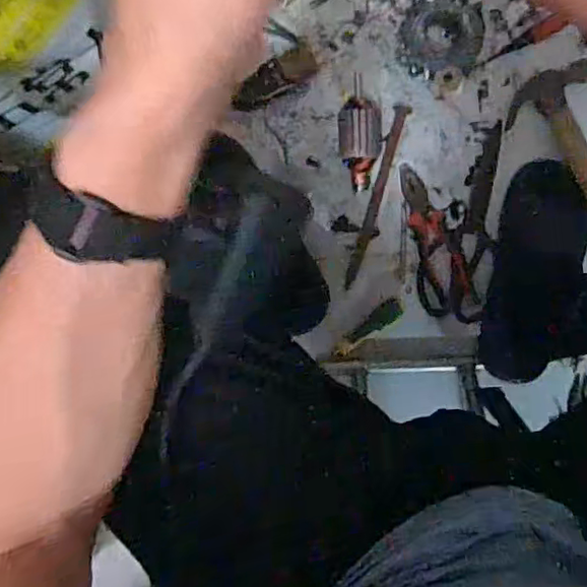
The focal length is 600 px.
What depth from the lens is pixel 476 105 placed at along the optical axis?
0.734 metres

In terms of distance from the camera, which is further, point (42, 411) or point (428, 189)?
point (428, 189)

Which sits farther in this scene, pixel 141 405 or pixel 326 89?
pixel 326 89

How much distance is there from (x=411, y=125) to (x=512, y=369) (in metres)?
0.339

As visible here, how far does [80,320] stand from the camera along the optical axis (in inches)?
10.10

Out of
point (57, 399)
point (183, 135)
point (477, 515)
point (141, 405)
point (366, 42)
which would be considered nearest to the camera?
point (183, 135)

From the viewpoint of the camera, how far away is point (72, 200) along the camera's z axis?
22.5 cm

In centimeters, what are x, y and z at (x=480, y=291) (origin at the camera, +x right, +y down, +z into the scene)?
(24.7, -0.4, 77.1)

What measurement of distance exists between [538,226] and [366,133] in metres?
0.255

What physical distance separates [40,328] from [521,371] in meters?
0.645

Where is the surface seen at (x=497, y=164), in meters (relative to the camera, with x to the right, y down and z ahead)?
(0.268, -0.170, 0.747)

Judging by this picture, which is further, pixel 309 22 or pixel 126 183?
pixel 309 22

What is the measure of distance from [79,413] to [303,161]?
1.787 ft

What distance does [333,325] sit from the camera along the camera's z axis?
0.792 m

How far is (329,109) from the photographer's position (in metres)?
0.752

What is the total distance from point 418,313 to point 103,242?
60.6 cm

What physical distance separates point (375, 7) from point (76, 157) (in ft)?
2.058

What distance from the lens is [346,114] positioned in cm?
73.3

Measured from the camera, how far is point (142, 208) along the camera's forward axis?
22.9 cm

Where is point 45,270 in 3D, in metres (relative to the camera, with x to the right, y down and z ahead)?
(-0.093, -0.011, 0.246)

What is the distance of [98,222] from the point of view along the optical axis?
22.9 centimetres

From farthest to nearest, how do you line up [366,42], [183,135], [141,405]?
[366,42] → [141,405] → [183,135]

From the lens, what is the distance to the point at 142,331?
0.276 meters
